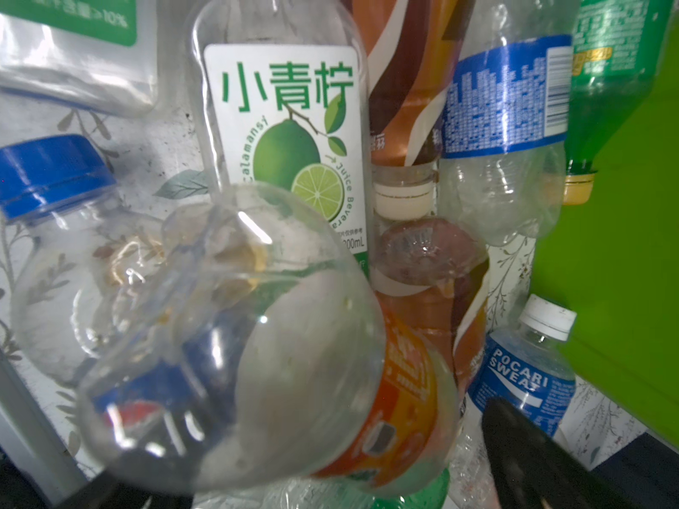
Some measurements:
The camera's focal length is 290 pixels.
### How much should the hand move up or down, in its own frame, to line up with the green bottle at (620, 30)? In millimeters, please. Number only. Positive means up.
112

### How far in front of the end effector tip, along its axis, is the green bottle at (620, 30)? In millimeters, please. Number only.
95

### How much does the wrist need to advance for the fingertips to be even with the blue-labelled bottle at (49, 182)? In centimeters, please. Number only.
2.6

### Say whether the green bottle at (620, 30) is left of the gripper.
No.

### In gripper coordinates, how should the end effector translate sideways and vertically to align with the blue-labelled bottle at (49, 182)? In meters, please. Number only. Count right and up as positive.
-0.091, 0.065

